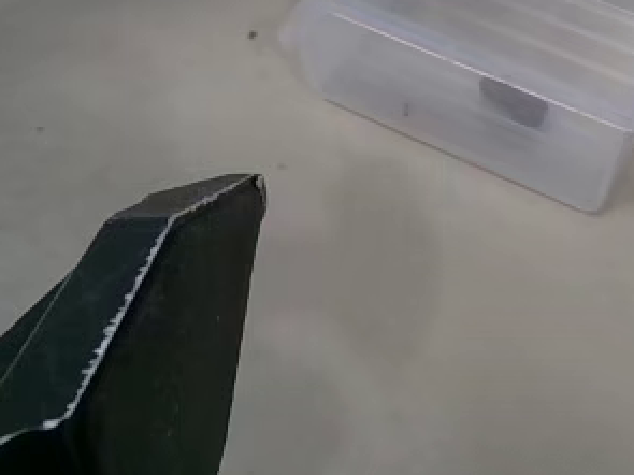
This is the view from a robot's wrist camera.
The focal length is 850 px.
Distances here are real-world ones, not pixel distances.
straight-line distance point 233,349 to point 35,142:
169mm
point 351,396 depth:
196mm
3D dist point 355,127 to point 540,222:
60mm
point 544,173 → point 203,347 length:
162mm
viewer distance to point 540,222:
222mm
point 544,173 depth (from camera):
226mm
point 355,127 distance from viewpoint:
245mm
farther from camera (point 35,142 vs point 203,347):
Point 35,142
